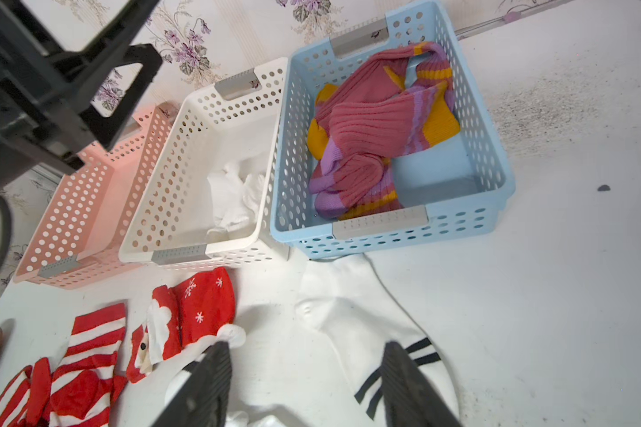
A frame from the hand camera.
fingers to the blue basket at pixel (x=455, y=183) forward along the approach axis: 23.3 centimeters
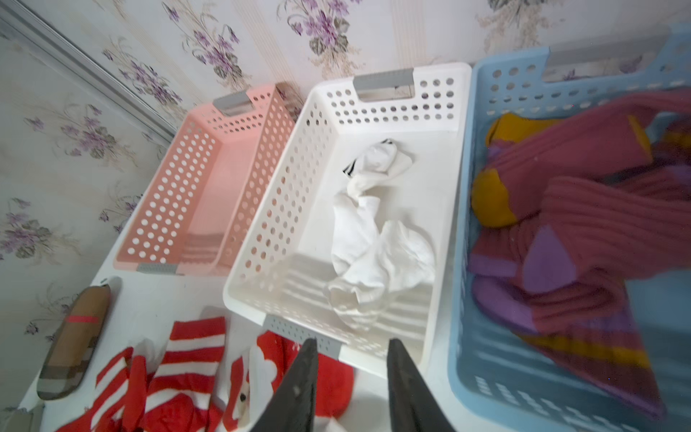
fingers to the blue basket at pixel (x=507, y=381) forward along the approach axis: 6.3 centimeters
